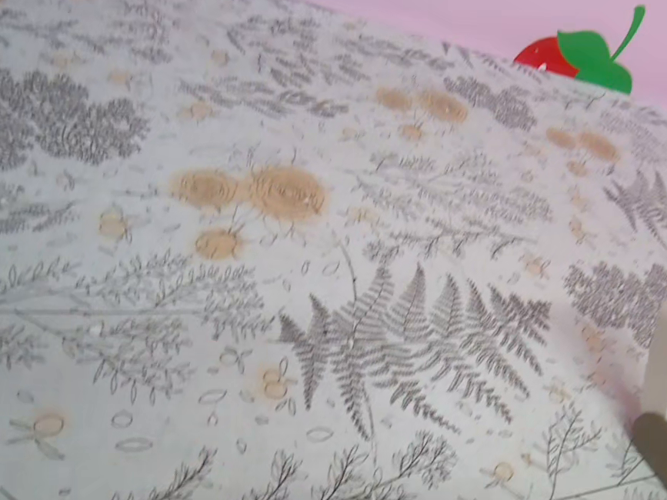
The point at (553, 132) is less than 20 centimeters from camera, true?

No.

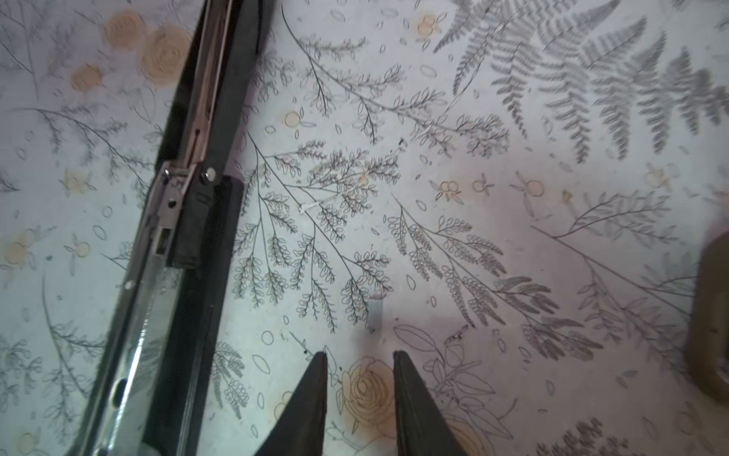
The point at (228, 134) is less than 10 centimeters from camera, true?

No.

